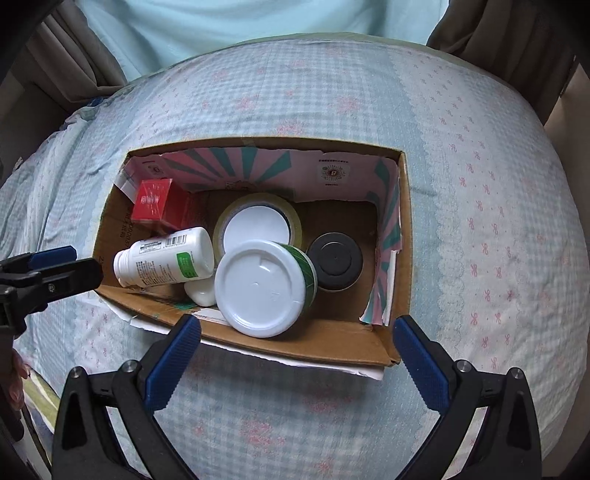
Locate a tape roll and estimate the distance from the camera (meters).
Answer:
(257, 221), 0.221 meters

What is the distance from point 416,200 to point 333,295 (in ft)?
0.513

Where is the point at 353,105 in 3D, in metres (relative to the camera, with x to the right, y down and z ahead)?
(0.091, -0.229, 0.289)

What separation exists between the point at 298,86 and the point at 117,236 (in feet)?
1.195

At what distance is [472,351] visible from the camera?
193mm

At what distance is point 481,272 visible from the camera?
214 mm

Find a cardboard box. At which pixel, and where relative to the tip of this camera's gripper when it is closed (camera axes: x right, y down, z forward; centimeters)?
[406, 233], offset (7.7, -5.0, 1.6)

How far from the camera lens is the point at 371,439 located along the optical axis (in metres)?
0.185

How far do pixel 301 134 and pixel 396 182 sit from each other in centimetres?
17.8

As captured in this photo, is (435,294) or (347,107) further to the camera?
(347,107)

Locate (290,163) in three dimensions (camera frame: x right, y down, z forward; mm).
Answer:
(-5, -82, 195)

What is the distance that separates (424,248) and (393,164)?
11.9cm

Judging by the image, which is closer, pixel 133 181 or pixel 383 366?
pixel 383 366

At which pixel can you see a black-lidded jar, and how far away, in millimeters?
[335, 260], 195 millimeters

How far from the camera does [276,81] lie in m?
0.325

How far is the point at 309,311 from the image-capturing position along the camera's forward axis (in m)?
0.231

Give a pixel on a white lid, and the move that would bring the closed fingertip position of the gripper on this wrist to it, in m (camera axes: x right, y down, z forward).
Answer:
(264, 286), offset (-0.022, -0.015, 0.020)

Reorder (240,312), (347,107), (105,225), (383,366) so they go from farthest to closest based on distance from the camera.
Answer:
1. (347,107)
2. (105,225)
3. (240,312)
4. (383,366)

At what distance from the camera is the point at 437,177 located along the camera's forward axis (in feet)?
0.809

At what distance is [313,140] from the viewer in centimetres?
17.1

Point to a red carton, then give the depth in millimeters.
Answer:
[153,201], 171 millimeters

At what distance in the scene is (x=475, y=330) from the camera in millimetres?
200

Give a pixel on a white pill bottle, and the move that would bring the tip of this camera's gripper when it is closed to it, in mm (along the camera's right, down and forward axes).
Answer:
[166, 260], offset (-114, -30, 47)
